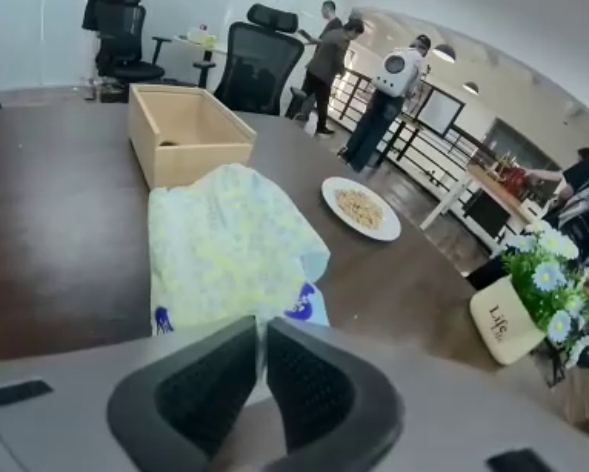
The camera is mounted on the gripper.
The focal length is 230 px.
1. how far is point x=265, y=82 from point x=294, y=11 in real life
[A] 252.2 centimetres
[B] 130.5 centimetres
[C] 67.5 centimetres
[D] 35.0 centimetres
[A]
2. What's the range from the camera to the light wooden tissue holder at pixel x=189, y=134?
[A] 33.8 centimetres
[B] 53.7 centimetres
[A]
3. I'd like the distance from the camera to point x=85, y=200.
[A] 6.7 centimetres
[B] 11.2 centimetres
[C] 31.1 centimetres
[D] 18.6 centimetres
[D]
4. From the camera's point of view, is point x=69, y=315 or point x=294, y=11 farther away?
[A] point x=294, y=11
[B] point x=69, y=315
[A]
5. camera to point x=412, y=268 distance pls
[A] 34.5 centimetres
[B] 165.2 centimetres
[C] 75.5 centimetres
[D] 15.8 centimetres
[A]
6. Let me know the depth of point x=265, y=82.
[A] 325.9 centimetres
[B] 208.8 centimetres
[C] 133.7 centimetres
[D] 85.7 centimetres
[C]
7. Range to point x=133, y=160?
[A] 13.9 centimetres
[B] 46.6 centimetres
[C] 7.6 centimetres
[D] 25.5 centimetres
[D]
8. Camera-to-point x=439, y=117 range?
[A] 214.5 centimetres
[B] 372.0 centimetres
[A]
